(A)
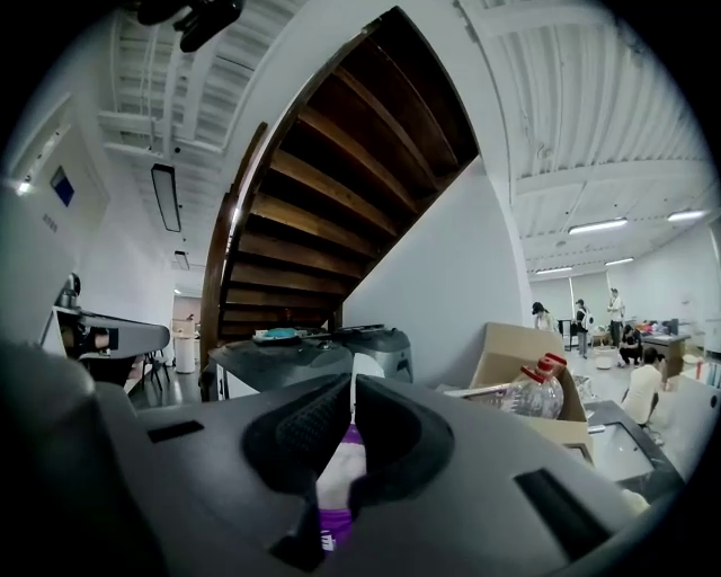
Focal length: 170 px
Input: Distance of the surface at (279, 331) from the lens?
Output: 807 millimetres.
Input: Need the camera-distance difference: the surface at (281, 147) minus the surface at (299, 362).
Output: 226 millimetres.
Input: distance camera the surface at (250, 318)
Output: 1498 millimetres.
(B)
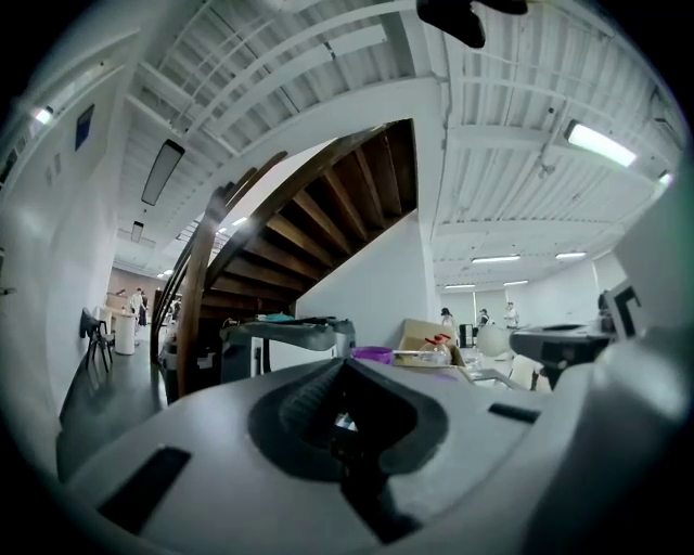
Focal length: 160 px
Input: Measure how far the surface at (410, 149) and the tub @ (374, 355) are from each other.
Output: 1605 millimetres.
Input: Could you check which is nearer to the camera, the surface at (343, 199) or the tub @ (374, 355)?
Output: The tub @ (374, 355).
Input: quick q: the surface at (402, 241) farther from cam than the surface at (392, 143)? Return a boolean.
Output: True
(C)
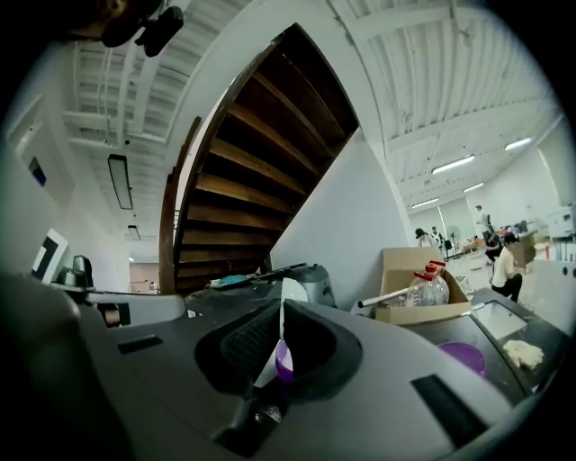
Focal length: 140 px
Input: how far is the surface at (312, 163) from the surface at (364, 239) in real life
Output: 990 millimetres.
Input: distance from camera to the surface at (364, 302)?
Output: 566 millimetres.
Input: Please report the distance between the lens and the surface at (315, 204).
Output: 1581 millimetres.
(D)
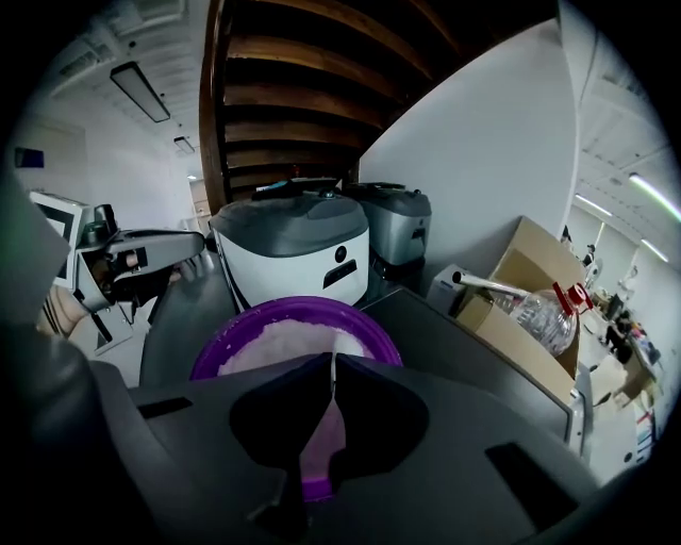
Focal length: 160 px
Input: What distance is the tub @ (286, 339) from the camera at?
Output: 154 millimetres.
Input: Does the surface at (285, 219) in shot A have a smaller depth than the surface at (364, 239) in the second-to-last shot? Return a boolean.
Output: True
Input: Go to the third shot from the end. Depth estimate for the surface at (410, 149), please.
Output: 1163 millimetres.
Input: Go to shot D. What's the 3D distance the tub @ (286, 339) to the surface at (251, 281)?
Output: 330 millimetres.
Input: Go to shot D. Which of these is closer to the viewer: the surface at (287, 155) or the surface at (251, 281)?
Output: The surface at (251, 281).
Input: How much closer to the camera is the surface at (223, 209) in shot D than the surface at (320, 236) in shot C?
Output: 1031 millimetres.
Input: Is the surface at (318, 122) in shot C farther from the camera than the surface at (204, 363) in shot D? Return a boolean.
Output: True
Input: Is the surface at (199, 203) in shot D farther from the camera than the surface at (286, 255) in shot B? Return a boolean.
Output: True
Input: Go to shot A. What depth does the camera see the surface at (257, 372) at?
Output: 435 millimetres.
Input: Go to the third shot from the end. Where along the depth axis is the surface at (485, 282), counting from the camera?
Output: 3962 millimetres.
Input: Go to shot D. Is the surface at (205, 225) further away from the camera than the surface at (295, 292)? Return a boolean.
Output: True
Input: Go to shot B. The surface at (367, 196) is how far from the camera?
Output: 1427 millimetres.
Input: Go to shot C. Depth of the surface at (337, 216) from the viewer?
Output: 1438 millimetres.
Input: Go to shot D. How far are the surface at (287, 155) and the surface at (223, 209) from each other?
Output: 980 millimetres.
